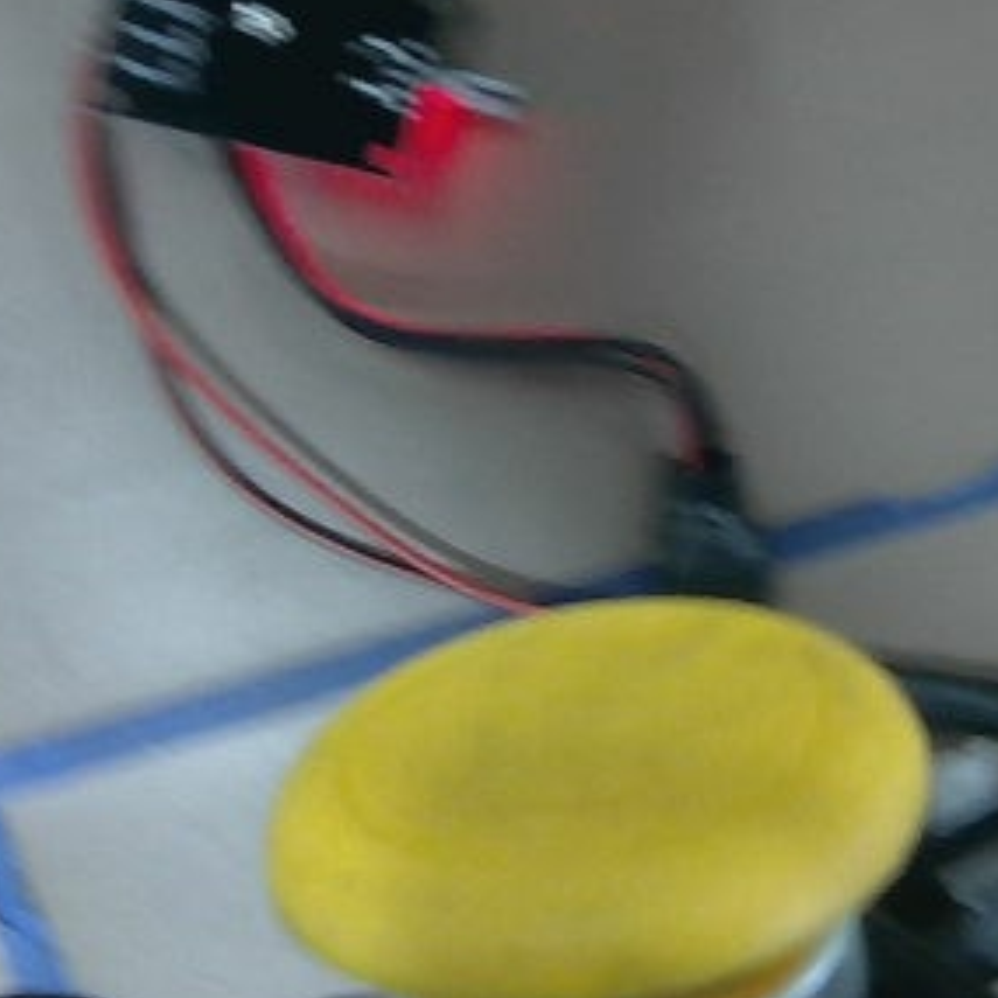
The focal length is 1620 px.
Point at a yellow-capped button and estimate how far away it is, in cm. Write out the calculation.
Pixel: (621, 807)
Edges: (271, 876), (923, 746)
Size in pixels = √((923 − 271)² + (876 − 746)²) = 665 px
Physical size ≈ 5.1 cm
Depth = focal length × physical size ÷ size in pixels = 1620 × 5.1 ÷ 665 = 12.4 cm
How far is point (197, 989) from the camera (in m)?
0.315
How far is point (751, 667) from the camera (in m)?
0.134
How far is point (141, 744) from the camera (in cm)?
29.8
